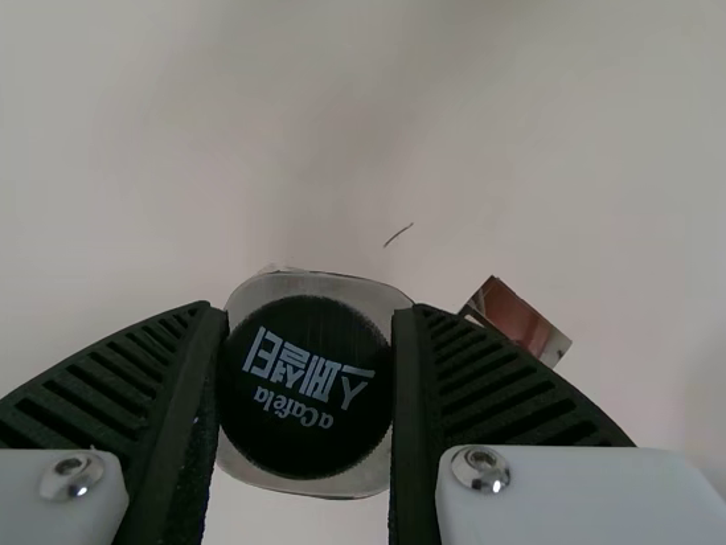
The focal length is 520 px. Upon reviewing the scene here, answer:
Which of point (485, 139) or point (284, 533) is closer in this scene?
point (284, 533)

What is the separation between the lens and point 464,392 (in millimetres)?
91

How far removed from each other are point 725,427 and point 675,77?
0.22m

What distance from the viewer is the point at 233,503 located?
0.884 ft

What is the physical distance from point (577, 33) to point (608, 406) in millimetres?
238

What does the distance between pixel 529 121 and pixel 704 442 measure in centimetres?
21.0

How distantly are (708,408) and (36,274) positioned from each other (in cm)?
38.9

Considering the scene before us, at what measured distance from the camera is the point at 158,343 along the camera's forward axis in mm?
105

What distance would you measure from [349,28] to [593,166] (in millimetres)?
178

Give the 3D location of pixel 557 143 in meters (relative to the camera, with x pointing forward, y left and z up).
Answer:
(0.323, -0.121, 0.080)

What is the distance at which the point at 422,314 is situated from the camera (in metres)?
0.12

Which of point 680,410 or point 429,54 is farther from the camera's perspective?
point 429,54

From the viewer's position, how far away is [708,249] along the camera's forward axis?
31.2 centimetres

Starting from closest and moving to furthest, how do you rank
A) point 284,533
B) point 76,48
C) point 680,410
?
1. point 284,533
2. point 680,410
3. point 76,48

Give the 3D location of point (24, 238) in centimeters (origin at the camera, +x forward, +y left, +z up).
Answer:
(29.6, 20.0, 2.0)

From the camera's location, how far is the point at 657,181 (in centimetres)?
32.0

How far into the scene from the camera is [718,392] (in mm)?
294

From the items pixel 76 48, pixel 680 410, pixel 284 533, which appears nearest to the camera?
pixel 284 533

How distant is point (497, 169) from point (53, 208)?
26.9 cm

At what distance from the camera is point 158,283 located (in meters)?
0.29

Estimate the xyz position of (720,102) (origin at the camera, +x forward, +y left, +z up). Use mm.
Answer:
(334, -229, 109)

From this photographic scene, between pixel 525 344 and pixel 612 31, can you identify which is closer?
pixel 525 344

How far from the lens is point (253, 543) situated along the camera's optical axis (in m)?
0.27
